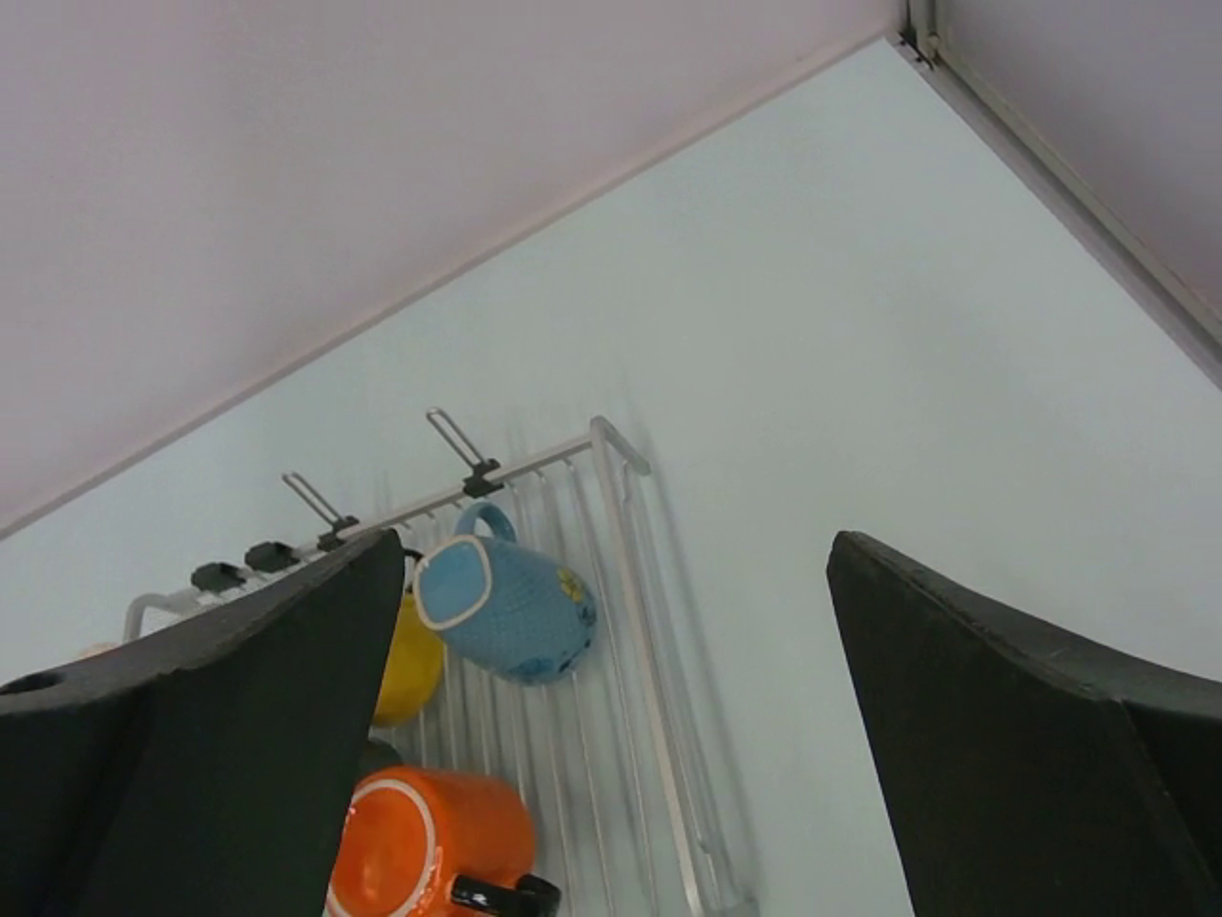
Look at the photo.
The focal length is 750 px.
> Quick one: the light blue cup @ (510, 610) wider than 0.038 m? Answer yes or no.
Yes
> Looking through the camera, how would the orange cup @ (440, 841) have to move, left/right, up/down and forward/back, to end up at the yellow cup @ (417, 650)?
Left by 0.040 m, up by 0.068 m, forward by 0.113 m
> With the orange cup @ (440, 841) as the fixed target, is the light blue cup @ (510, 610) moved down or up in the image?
Down
